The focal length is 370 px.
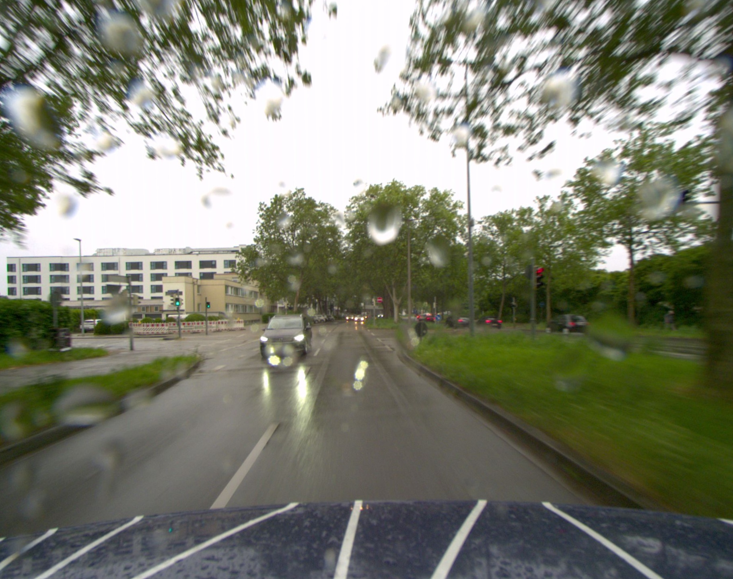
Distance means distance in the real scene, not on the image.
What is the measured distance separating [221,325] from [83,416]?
31231 mm

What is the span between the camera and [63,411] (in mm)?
5943

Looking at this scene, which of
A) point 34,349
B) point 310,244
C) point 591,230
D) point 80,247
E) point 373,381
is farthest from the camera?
point 310,244

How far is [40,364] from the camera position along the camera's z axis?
1230 centimetres

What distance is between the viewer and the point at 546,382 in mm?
7410

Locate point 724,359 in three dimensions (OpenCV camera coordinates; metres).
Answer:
(4.71, 0.93, 4.86)

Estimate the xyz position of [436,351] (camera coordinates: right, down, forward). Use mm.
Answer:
(2099, 1888, 11014)

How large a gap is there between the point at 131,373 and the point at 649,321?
3651 cm

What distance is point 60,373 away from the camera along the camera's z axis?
11173 mm

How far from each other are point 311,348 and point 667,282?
24857 millimetres

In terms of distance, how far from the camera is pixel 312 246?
46036mm

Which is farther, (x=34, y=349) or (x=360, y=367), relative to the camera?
(x=34, y=349)

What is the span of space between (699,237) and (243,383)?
27.3m

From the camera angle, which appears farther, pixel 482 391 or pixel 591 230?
pixel 591 230

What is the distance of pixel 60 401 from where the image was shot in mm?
6449

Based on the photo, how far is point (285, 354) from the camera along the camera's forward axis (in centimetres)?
1362

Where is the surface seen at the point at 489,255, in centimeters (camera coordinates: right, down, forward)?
(1464, -392, 4446)

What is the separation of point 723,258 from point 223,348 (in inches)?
766

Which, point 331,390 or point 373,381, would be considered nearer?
point 331,390

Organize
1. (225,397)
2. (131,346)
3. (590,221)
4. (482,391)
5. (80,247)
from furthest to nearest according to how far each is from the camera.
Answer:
1. (80,247)
2. (590,221)
3. (131,346)
4. (225,397)
5. (482,391)

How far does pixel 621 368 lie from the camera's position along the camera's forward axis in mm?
9296

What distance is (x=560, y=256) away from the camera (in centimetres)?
3225

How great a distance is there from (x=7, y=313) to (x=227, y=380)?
11608mm
